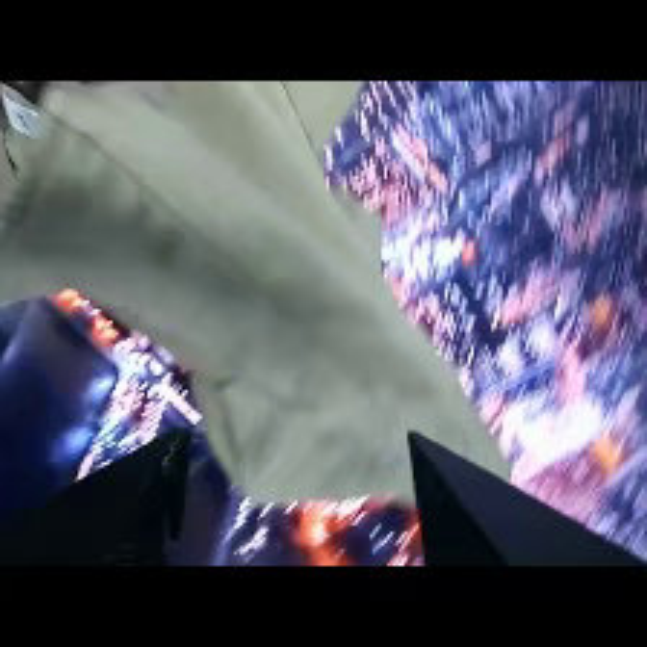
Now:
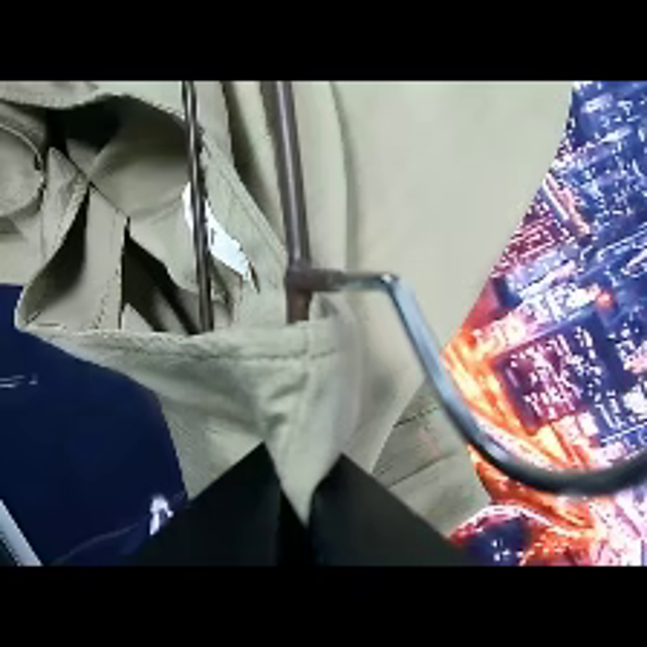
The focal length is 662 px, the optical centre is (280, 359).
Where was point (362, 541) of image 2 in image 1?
on the gripper
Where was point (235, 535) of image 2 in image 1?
on the gripper
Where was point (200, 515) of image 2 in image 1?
on the gripper
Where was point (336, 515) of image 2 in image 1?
on the gripper
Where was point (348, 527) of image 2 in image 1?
on the gripper
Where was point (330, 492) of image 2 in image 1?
on the gripper
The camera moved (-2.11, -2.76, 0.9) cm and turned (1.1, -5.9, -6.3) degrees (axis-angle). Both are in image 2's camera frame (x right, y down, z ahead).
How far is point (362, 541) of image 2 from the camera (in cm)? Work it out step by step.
Match in image 1: it moves with the camera, so can't triangulate
Estimated depth ~ 10.6 cm
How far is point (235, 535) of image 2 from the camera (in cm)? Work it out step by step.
Match in image 1: it moves with the camera, so can't triangulate
Estimated depth ~ 10.6 cm
